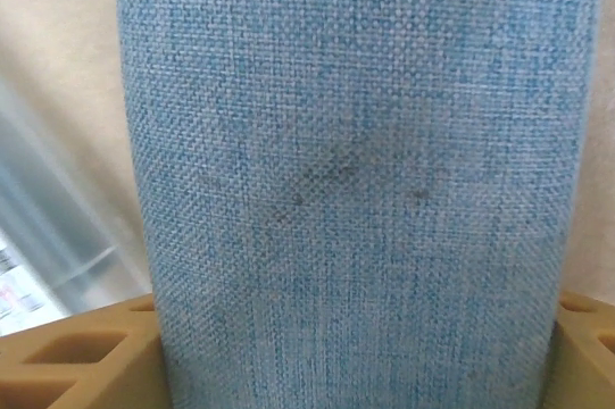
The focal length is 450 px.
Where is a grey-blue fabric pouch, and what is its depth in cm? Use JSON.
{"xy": [356, 135], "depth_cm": 5.8}
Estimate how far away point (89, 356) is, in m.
0.073
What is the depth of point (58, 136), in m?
0.108
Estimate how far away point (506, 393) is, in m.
0.067
